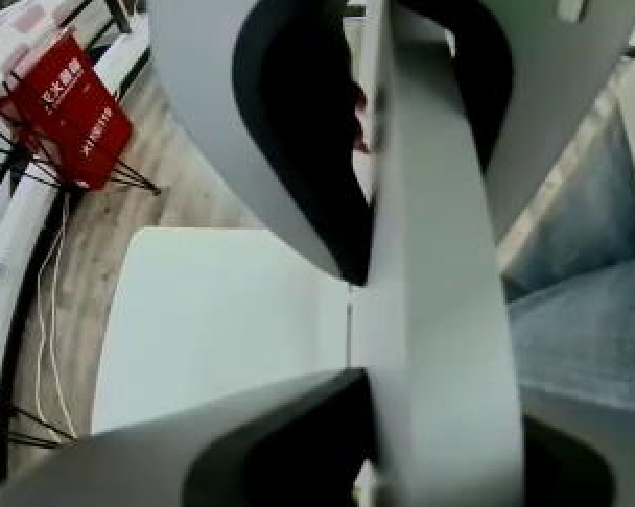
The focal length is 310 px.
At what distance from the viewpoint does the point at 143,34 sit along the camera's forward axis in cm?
147.6

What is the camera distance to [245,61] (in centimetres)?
6.6

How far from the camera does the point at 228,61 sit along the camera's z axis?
2.57 inches

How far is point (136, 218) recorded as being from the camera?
1.090 metres

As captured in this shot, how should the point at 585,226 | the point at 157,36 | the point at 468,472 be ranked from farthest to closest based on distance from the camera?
the point at 585,226 > the point at 157,36 > the point at 468,472

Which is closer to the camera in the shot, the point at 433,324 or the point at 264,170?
the point at 433,324

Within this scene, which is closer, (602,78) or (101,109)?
(602,78)

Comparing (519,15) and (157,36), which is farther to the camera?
(157,36)

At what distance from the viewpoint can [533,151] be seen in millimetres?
65

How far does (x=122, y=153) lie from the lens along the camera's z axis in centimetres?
122.6

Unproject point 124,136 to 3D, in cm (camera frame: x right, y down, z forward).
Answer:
(-83.5, -46.6, 122.4)

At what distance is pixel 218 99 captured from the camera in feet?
0.242

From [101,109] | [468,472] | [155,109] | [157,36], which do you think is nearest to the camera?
[468,472]

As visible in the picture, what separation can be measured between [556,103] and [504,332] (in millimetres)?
55

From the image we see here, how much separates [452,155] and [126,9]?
224.6 centimetres

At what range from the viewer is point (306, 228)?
0.100 metres

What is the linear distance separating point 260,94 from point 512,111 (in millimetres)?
62

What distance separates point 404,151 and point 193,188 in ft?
3.819

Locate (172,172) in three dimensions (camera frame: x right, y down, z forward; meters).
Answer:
(-0.552, -0.292, 1.145)

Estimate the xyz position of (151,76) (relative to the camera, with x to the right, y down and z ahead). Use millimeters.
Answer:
(-889, -872, 1429)

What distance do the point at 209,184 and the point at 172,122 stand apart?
16.87 inches

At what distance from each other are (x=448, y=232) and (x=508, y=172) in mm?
41

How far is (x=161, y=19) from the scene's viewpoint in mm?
62
